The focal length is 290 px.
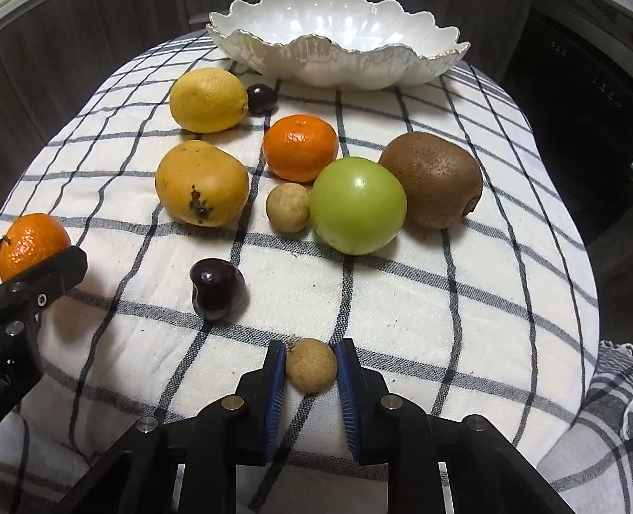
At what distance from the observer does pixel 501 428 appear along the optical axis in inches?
4.32

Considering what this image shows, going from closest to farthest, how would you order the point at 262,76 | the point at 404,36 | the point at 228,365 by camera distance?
the point at 228,365, the point at 262,76, the point at 404,36

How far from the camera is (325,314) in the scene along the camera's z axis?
139 mm

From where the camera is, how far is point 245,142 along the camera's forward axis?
20.0 centimetres

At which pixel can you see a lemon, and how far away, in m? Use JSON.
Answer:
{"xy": [207, 100], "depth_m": 0.169}

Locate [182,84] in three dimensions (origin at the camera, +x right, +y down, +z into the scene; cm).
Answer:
(-9.7, -12.8, 16.5)

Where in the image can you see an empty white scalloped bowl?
(334,42)

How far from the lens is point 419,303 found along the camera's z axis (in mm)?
144

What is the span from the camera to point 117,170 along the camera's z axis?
18.4 centimetres

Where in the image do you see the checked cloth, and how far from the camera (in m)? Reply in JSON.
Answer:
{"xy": [446, 325], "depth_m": 0.139}

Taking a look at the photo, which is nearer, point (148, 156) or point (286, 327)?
point (286, 327)

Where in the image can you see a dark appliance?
[594,107]

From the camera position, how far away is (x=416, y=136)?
0.479 ft

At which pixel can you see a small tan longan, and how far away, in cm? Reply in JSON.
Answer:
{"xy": [311, 365], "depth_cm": 10.9}

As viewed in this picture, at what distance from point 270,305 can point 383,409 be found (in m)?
0.082

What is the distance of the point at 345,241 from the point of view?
0.438 ft

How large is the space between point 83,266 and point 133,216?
0.217 feet

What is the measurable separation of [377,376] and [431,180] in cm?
9.8

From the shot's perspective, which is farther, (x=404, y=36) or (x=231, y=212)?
(x=404, y=36)

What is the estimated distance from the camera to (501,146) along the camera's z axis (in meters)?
0.228

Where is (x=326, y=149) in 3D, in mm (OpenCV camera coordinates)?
(6, -63, 161)

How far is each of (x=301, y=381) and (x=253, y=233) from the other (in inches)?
3.41
